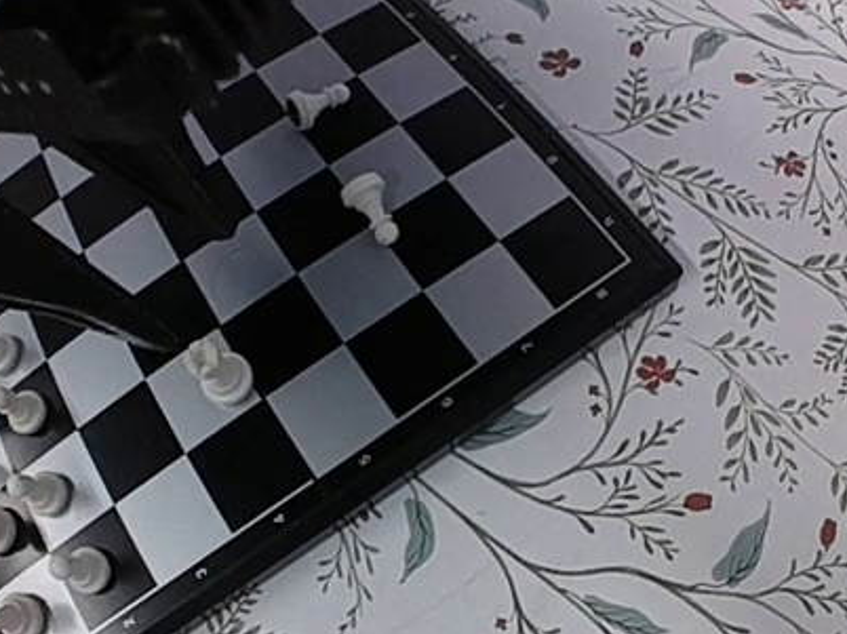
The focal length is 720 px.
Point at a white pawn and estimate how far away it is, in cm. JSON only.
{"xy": [361, 196], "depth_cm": 23.6}
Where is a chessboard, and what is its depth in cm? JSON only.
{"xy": [384, 350], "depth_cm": 23.2}
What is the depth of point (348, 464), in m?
0.221
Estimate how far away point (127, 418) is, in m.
0.225
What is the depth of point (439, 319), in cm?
23.5
